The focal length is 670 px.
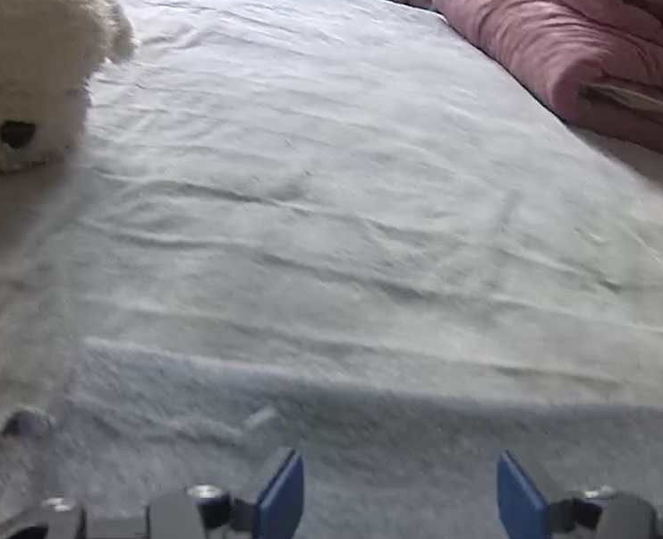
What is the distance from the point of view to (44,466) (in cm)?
18.0

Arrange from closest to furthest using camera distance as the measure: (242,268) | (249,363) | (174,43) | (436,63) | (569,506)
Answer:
(569,506) → (249,363) → (242,268) → (174,43) → (436,63)

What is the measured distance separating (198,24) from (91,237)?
0.487 m

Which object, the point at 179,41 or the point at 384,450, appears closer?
the point at 384,450

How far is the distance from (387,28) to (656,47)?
0.419 meters

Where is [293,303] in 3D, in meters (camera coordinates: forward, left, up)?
(0.299, 0.017, -0.015)

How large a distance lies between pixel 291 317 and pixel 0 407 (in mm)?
133

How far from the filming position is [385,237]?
1.249ft

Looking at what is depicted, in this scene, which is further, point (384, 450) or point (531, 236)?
point (531, 236)

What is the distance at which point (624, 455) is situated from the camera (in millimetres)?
238

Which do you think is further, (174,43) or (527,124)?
(527,124)

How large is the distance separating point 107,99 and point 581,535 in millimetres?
453

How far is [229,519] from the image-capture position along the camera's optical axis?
4.11 inches

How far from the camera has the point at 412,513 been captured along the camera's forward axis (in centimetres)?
19.6

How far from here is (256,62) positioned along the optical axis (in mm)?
648

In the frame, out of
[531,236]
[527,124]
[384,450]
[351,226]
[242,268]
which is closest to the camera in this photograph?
[384,450]

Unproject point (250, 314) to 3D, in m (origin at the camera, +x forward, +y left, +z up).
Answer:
(0.284, 0.035, -0.019)

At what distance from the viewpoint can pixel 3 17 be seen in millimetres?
300

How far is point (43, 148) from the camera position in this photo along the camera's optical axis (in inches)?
13.64

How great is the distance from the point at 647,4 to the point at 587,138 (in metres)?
0.229

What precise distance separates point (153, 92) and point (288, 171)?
153 mm

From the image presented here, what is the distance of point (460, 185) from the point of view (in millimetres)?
480

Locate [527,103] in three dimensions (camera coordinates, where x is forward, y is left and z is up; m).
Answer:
(0.813, -0.247, 0.215)
